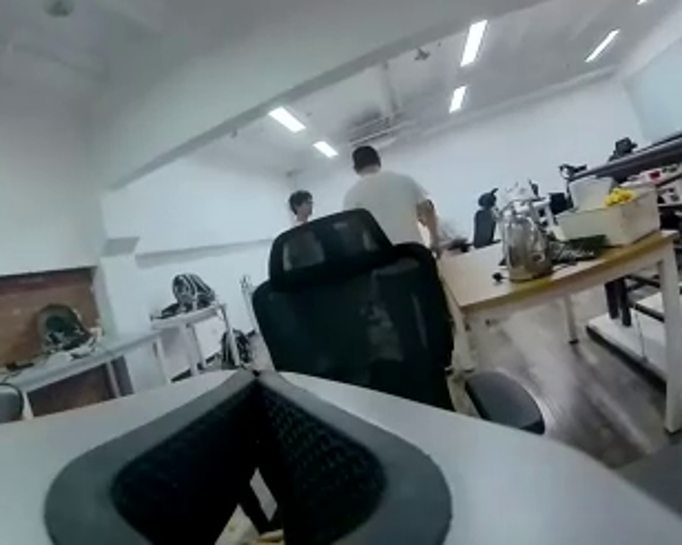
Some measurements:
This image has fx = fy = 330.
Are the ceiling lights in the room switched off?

No, they are lit.

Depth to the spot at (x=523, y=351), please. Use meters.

2.30 meters from the camera.

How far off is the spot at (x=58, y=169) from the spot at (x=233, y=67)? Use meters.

About 1.83 meters.

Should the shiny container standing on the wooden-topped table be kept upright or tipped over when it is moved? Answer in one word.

Upright

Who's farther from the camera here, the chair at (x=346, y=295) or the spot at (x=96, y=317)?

Probably the spot at (x=96, y=317).

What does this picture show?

A tilted view of a white-walled workspace with a black mesh-backed chair in front, two people standing behind it, and cluttered tables on both sides.

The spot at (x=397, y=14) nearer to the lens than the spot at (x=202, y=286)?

yes

